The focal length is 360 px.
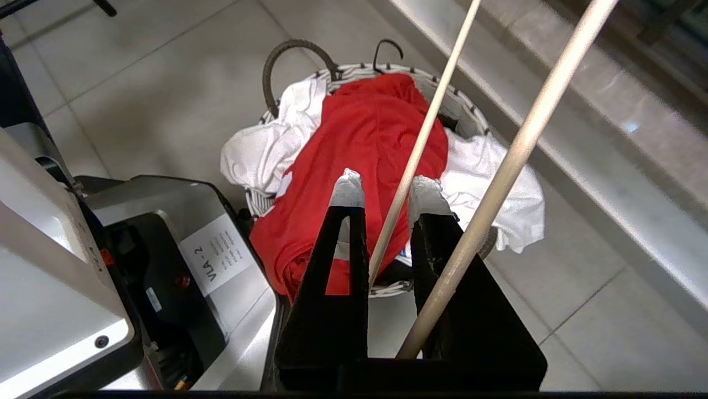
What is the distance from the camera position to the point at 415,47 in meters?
1.004

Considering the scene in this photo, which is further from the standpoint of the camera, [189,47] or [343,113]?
[189,47]

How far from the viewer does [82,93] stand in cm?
103.0

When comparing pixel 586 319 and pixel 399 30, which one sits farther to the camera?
pixel 399 30

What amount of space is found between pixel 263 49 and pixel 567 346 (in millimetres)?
1085

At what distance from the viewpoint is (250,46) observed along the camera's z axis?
104.5 cm

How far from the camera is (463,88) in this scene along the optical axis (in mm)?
929

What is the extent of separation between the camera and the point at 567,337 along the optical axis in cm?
80.4

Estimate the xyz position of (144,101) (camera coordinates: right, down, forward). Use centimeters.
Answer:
(-60.2, -28.1, 100.8)

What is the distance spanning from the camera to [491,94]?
2.874ft

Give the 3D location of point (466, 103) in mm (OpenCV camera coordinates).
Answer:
(171, -153, 572)

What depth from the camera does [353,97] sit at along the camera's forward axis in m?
0.506

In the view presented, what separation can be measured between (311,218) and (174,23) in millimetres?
946

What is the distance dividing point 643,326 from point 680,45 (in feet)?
1.902

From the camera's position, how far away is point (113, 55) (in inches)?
41.69

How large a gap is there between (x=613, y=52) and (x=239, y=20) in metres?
0.959

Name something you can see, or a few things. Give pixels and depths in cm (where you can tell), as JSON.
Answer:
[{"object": "hanger", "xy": [420, 144]}, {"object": "garment", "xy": [359, 144], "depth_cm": 49.2}]
